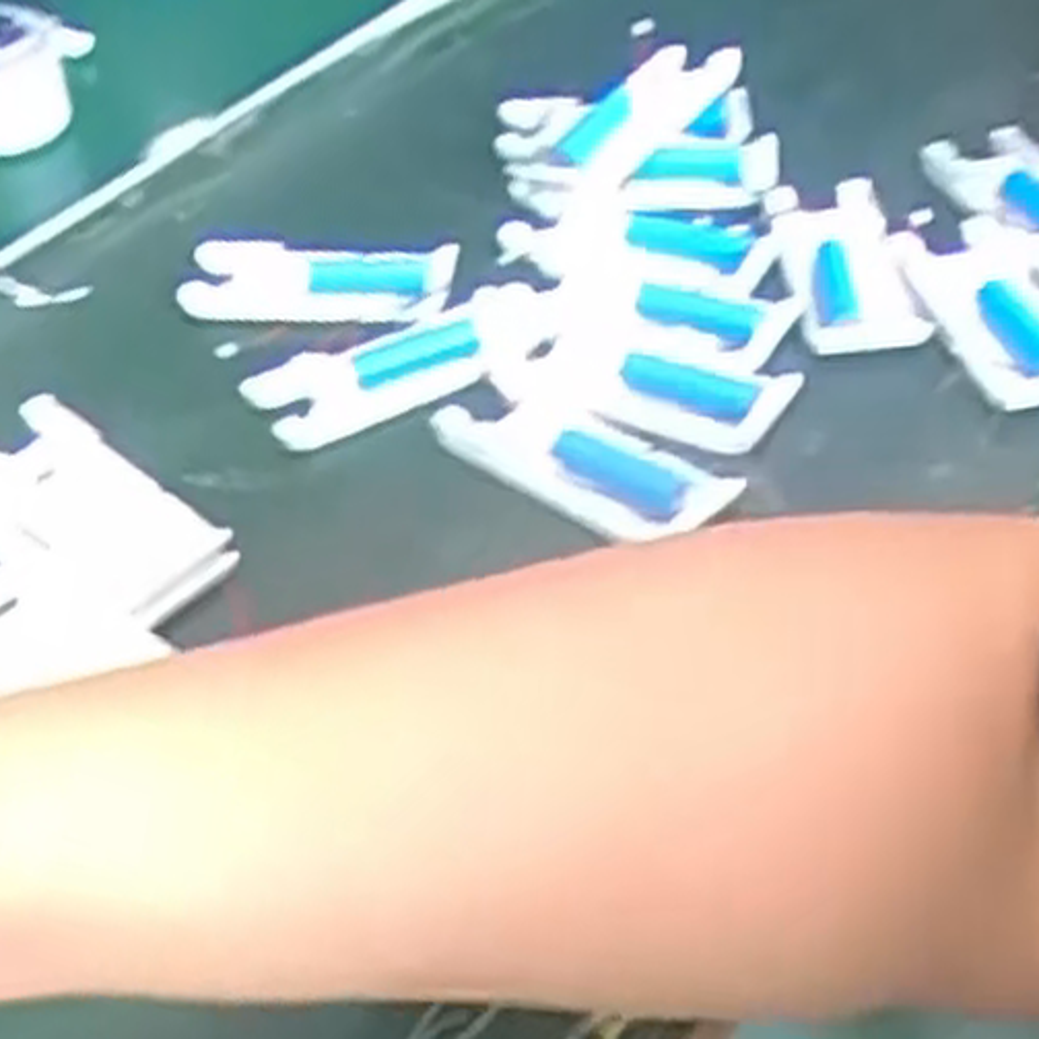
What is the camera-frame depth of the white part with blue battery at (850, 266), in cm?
60.4
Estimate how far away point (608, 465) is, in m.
0.539
